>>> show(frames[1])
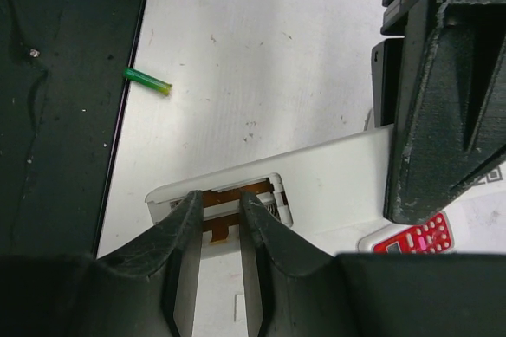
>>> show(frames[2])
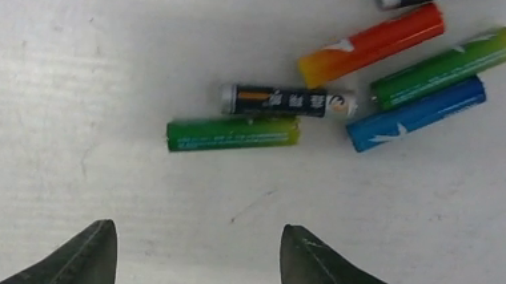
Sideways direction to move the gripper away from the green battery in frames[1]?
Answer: right
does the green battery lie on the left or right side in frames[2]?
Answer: right
